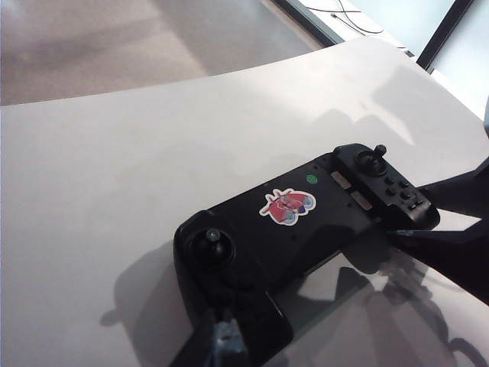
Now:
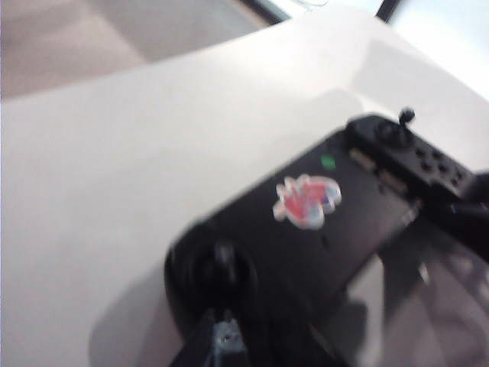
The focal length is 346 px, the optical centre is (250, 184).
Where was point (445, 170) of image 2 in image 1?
moved
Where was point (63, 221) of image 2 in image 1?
[147, 168]
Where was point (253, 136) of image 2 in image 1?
[278, 132]
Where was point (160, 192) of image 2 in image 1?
[208, 160]
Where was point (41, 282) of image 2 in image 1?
[132, 200]
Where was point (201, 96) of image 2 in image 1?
[244, 100]
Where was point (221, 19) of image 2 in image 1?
[278, 41]
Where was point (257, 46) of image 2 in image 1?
[293, 67]
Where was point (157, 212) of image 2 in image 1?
[205, 171]
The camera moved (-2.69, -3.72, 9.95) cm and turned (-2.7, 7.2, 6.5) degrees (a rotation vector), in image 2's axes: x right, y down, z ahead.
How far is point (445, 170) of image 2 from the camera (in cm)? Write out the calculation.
Same point in image 1: it moved, so can't triangulate
Estimated depth ≈ 24.7 cm
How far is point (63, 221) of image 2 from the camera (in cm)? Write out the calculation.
Same point in image 1: (147, 168)
Lens distortion: small
Without the rotation = (147, 168) rotated by (2.7, -7.2, -6.5) degrees = (95, 165)
Shift in y = 165 - 221 = -56 px
Pixels from centre = 165 - 184 = -19 px
Depth = (focal length × move down - pixels from centre × move ahead) / shift = (346 × (-3.72) - (-19) × 9.95) / (-56) = (-1287.12 - (-189.05)) / (-56) = -1098.07 / (-56) = 19.6 cm
